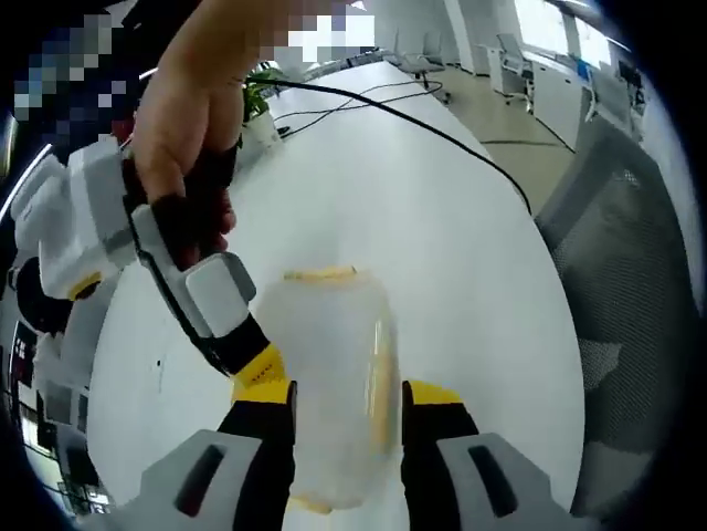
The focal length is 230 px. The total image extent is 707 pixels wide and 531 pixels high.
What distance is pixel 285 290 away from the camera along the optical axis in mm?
282

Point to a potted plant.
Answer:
(260, 83)

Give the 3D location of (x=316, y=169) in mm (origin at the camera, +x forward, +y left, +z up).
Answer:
(420, 65, 203)

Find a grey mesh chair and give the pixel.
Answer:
(630,277)

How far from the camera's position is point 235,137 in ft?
0.33

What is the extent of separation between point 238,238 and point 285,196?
115 mm

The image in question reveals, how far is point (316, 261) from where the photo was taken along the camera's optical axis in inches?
11.50

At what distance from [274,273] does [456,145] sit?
1.239 ft

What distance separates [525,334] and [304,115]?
88.6 cm

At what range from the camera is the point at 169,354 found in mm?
287

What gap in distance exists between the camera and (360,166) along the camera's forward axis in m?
0.38

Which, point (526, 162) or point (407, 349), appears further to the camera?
point (526, 162)

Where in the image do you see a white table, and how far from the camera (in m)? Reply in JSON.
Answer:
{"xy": [442, 243], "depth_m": 0.251}

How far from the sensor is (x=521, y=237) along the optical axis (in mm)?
222

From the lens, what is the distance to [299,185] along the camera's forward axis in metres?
0.41

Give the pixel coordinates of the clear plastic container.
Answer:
(331, 376)

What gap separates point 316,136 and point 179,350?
0.56 metres

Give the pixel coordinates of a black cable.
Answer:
(435, 131)

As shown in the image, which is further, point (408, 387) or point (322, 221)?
point (322, 221)

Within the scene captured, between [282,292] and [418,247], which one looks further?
[282,292]

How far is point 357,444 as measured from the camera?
0.549ft

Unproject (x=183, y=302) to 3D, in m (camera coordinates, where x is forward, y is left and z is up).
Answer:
(0.081, 0.070, -0.012)
